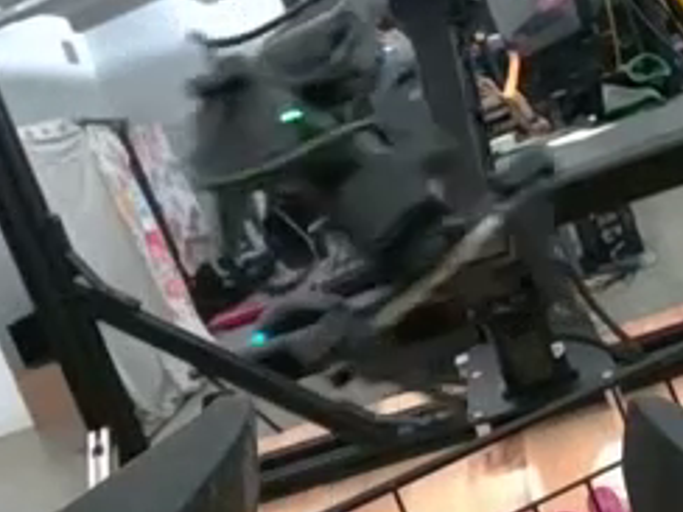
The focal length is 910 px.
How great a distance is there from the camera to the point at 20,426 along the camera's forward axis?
18.850 feet

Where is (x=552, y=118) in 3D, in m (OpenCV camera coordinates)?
(0.348, -0.225, 1.485)

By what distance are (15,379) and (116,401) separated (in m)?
5.298

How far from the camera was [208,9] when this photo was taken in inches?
229.74

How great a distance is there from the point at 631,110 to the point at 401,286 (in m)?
1.063

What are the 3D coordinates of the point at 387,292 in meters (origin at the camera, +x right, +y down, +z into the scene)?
(0.027, 0.021, 0.520)

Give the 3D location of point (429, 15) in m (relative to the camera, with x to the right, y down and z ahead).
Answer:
(0.075, -0.203, 0.767)

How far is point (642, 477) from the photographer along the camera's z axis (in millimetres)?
100

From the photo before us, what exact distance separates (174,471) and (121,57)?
6053 millimetres

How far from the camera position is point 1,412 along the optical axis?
18.825ft

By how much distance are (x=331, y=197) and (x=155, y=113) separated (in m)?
5.600

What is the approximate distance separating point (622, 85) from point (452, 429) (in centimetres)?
96.4

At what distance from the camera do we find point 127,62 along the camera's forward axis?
19.185ft

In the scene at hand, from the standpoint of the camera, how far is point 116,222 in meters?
5.882

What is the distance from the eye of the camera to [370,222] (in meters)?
0.494

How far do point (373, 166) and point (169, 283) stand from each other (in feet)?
18.583

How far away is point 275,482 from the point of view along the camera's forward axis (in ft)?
2.627

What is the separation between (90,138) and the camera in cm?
584.1
